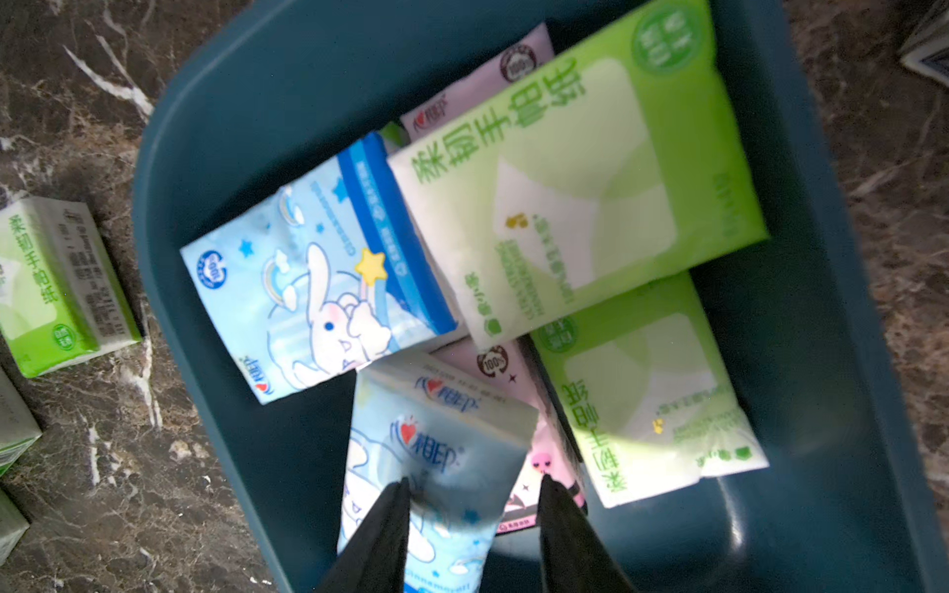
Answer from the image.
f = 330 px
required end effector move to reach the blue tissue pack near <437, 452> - left by 0.009m, then up by 0.014m, then forward by 0.001m
